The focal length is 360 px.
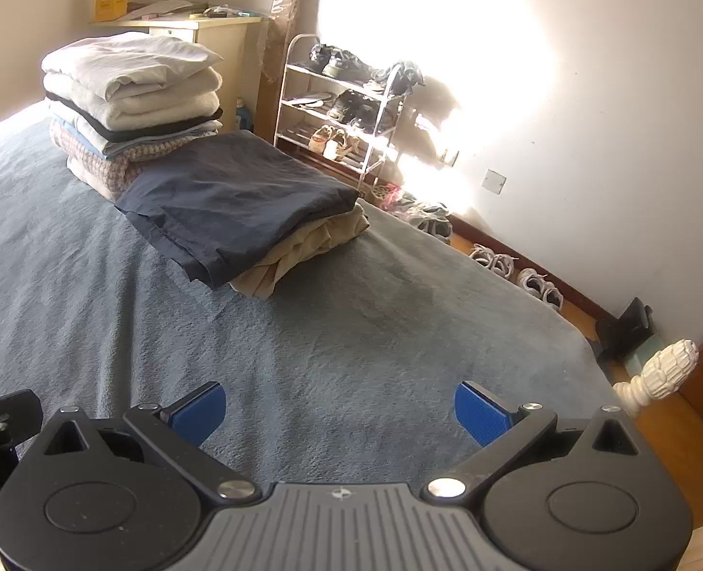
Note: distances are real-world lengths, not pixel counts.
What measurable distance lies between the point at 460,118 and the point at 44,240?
1.260m

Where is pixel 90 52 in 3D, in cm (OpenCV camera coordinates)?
(-36.0, -33.4, 32.0)

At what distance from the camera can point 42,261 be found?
33.9 centimetres

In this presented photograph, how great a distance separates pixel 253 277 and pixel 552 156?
46.62 inches

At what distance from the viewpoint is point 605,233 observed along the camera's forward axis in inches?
44.28

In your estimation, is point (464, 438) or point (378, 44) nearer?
point (464, 438)

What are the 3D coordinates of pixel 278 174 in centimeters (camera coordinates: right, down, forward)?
(-9.4, -14.6, 44.5)

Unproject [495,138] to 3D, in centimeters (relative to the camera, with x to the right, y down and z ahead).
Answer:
(51.8, -53.1, 114.3)

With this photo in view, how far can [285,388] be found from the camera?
331mm

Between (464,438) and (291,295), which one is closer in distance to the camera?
(464,438)

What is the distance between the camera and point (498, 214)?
4.319ft

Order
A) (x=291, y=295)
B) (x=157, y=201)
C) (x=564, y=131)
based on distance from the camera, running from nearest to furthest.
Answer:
(x=157, y=201), (x=291, y=295), (x=564, y=131)

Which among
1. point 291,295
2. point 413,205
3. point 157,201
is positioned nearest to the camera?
point 157,201

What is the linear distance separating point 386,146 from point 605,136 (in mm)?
831

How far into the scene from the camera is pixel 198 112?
45.6 centimetres

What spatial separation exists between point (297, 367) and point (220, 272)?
122 millimetres

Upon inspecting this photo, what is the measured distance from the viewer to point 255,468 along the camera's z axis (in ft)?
0.892

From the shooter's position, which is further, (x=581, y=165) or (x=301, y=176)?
(x=581, y=165)

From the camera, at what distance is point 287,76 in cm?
119.0

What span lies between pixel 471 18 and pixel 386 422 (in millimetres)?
1228

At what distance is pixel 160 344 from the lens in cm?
32.5

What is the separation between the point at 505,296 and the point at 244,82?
4.586 ft

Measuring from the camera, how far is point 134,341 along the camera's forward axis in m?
0.317
